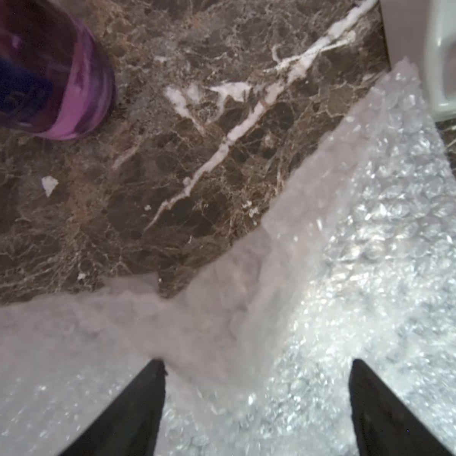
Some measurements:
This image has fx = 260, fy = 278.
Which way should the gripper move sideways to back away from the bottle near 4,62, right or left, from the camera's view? right
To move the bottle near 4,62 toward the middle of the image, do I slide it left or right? right
